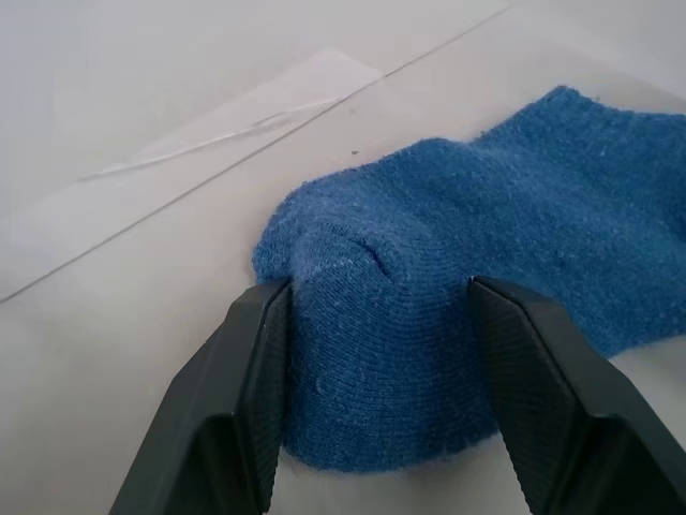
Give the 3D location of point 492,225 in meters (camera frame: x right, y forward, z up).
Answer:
(0.040, 0.113, 0.009)

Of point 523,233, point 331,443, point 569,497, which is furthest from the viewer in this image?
point 523,233

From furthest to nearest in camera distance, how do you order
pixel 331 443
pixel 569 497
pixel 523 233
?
pixel 523 233 > pixel 331 443 > pixel 569 497

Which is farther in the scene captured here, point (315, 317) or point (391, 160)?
point (391, 160)

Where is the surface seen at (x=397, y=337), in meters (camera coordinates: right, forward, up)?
(0.012, 0.090, -0.017)

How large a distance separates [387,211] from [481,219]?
0.026 metres

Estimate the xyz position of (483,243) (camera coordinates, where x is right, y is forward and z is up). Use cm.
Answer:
(3.7, 11.2, 0.4)

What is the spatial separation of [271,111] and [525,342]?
0.117 meters

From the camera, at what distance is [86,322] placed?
98 mm

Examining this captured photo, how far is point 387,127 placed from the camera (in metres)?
0.140

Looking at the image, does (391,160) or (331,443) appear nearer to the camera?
(331,443)

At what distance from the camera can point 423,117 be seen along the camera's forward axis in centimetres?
14.3

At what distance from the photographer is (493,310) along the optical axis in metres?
0.085

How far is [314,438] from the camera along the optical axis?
0.277 feet

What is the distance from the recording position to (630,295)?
0.347 ft

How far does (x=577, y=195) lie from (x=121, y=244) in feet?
0.427

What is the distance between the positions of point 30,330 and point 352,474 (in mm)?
79

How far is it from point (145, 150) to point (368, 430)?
4.34 inches

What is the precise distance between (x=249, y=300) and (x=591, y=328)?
0.270ft

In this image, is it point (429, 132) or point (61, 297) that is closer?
point (61, 297)

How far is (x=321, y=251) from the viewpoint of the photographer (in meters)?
0.098

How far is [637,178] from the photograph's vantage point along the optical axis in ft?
0.419

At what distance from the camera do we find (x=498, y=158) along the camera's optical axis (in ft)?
0.422
